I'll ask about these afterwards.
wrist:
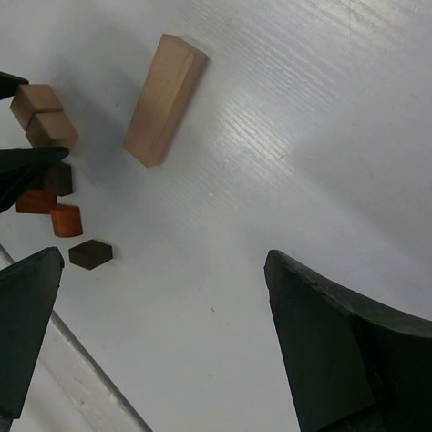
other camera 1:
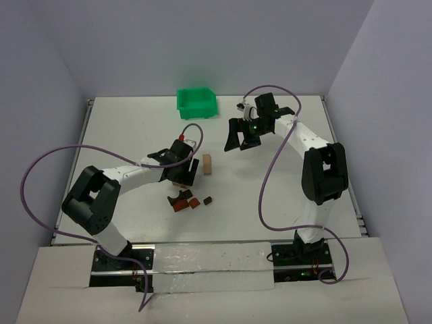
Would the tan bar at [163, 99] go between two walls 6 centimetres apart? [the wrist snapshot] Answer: Yes.
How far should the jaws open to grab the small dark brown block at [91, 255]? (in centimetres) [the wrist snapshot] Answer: 4.0
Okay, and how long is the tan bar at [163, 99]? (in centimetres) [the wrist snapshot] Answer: 8.9
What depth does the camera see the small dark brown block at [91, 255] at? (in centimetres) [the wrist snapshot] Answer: 32.9
